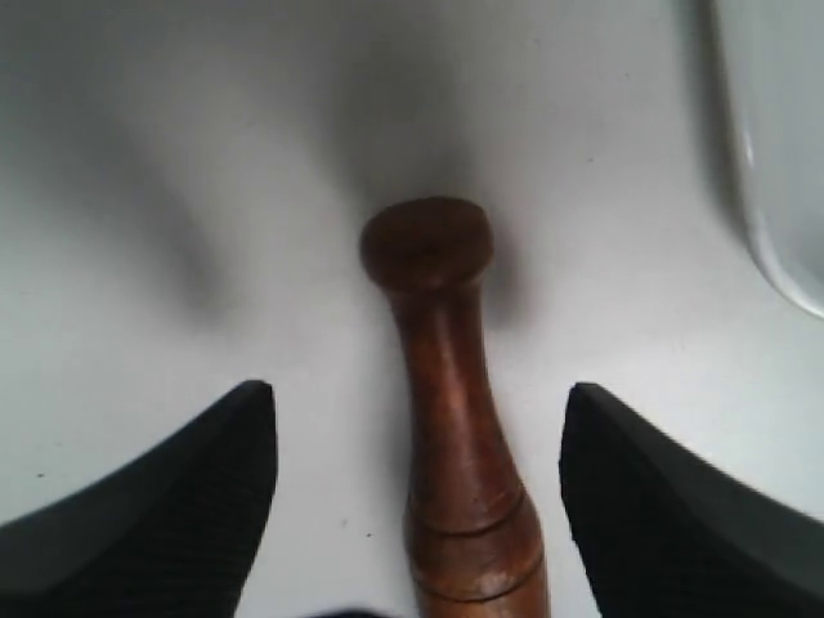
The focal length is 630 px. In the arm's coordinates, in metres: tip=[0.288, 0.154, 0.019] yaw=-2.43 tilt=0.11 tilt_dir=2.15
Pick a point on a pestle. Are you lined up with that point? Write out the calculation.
Pestle: pixel (451, 425)
Spot straight below the gripper: (418, 441)
Offset right in the image ~ 0.006 m
Offset up in the image ~ 0.005 m
Image right, in the arm's axes = (cos(yaw), sin(yaw)) = (cos(-2.43), sin(-2.43)) = (-0.757, -0.653)
Image up, in the arm's axes = (-sin(yaw), cos(yaw)) = (0.653, -0.757)
Move = offset right * image right + offset up * image up = 0.006 * (-0.757, -0.653) + 0.005 * (0.653, -0.757) = (-0.001, -0.008) m
Goal = tip + move = (0.288, 0.154) + (-0.001, -0.008) = (0.287, 0.146) m
Length of the move = sqrt((-0.001)**2 + (-0.008)**2) = 0.008 m
Lined up (within 0.02 m)? 0.008 < 0.02, so yes
